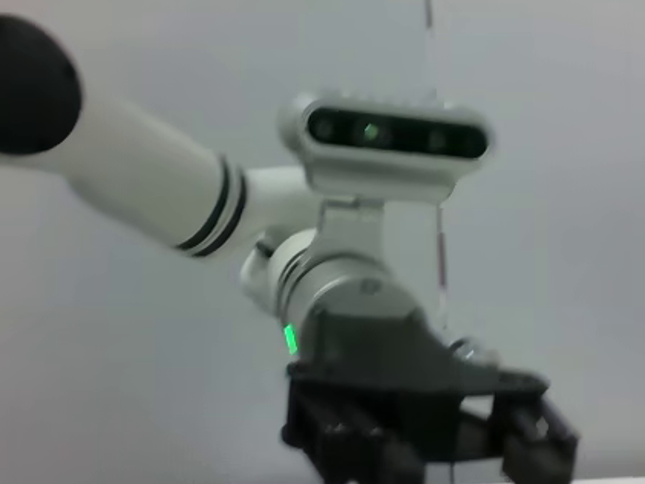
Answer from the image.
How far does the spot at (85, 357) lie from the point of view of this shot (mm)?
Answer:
758
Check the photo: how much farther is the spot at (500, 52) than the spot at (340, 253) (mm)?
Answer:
268
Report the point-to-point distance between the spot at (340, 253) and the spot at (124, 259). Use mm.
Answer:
327
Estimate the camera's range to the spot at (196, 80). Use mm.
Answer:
743
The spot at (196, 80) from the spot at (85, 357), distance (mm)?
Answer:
241
